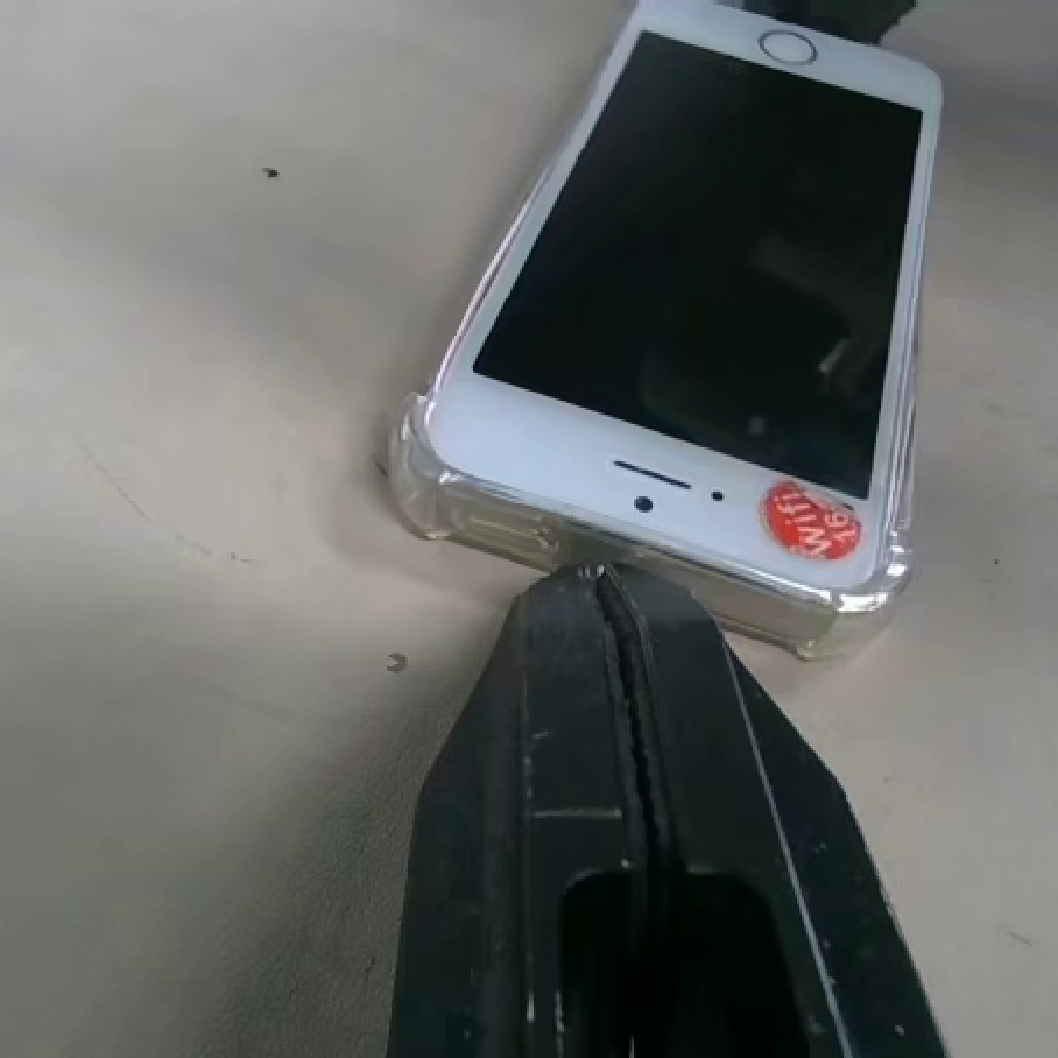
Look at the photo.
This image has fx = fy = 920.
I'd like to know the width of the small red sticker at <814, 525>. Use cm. The small red sticker at <814, 525>: about 1.2 cm.
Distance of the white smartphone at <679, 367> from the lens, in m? It's about 0.116 m away.
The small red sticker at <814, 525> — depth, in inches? Approximately 4.2 in.
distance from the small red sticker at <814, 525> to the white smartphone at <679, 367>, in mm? ~27 mm
